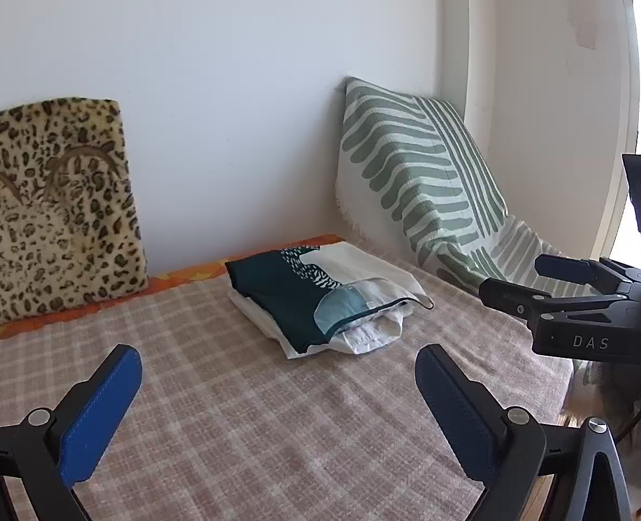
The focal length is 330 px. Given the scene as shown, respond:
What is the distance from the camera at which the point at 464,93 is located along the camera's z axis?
0.987m

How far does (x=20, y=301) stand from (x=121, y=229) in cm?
22.4

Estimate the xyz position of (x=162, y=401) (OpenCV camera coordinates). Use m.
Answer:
(-0.174, 0.163, 0.317)

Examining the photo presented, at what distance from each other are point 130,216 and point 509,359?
657 mm

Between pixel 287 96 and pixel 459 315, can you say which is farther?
pixel 287 96

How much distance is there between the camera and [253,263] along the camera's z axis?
19.72 inches

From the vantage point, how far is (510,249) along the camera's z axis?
89.6 cm

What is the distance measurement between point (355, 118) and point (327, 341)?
611mm

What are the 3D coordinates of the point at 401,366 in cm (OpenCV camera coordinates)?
(11.2, 14.2, 42.0)

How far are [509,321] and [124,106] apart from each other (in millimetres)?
800

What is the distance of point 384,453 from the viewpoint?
0.970ft

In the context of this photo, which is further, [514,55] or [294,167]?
[514,55]

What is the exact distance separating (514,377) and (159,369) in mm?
491

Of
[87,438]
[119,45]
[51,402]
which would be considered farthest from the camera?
[119,45]

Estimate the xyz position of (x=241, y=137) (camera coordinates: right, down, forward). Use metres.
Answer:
(-0.165, -0.264, 0.658)

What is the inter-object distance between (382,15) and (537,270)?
878mm

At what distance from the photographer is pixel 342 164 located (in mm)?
811

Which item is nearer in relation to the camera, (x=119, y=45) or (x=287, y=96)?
(x=119, y=45)

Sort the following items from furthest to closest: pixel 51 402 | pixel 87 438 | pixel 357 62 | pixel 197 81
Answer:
pixel 357 62 > pixel 197 81 > pixel 51 402 > pixel 87 438

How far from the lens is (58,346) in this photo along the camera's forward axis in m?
0.346

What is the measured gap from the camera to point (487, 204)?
0.942m

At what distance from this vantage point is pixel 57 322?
396 millimetres

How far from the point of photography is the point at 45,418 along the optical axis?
0.179 ft
